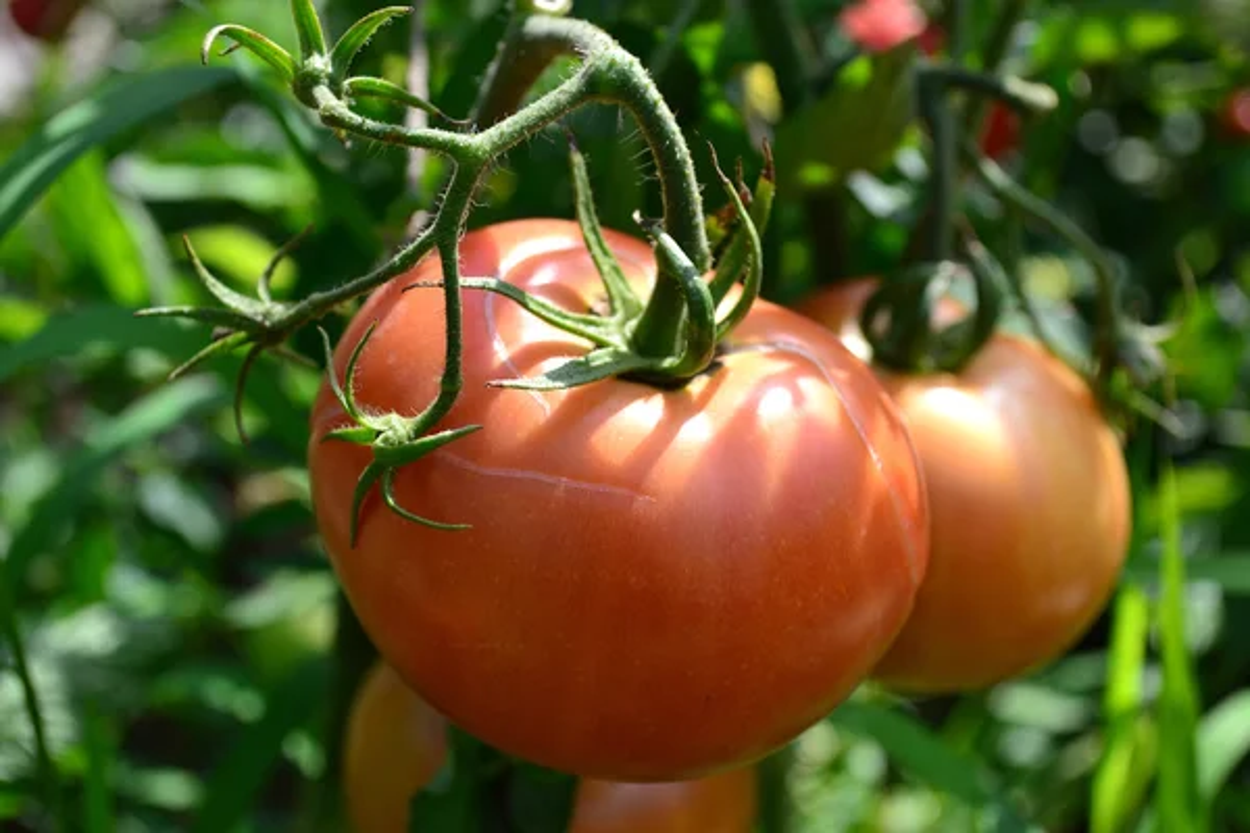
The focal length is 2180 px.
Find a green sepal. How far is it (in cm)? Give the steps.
Position in the image: (536, 309)
Edge pixels: (409, 284), (619, 344)
Size in the image = sqrt((619 - 409)**2 + (344 - 284)**2) = 218 px
True size ~ 3.1 cm
Distance from the camera = focal length * true size / size in the image = 2180 * 3.1 / 218 = 31.0 cm
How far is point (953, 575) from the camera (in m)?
0.380
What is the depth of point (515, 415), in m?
0.303
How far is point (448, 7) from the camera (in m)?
0.568
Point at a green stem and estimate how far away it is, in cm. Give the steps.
Position in the image: (613, 90)
Edge pixels: (521, 21), (711, 259)
Size in the image = sqrt((711 - 521)**2 + (259 - 21)**2) = 305 px
True size ~ 4.2 cm
Distance from the camera = focal length * true size / size in the image = 2180 * 4.2 / 305 = 30.0 cm
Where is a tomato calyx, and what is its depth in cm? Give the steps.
Position in the image: (671, 305)
Edge pixels: (488, 384), (759, 242)
Size in the image = sqrt((759 - 488)**2 + (384 - 242)**2) = 306 px
True size ~ 4.3 cm
Distance from the camera = focal length * true size / size in the image = 2180 * 4.3 / 306 = 30.6 cm
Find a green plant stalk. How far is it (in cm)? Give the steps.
Position in the image: (1069, 238)
Edge pixels: (969, 142), (1115, 363)
Size in the image = sqrt((1115 - 969)**2 + (363 - 142)**2) = 265 px
True size ~ 5.1 cm
Distance from the camera = focal length * true size / size in the image = 2180 * 5.1 / 265 = 42.0 cm
